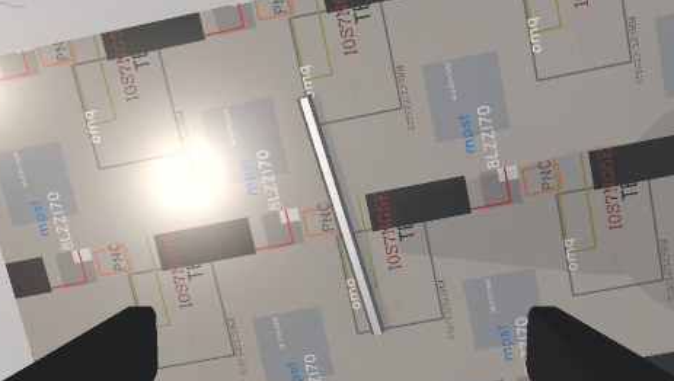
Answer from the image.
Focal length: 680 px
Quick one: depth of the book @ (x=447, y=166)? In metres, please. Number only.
0.203
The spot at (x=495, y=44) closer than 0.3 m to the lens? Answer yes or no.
yes
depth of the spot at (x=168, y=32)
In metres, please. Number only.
0.198
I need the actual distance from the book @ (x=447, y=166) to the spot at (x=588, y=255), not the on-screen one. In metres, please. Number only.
0.051
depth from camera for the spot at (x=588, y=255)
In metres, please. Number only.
0.207
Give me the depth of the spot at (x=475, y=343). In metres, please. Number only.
0.216
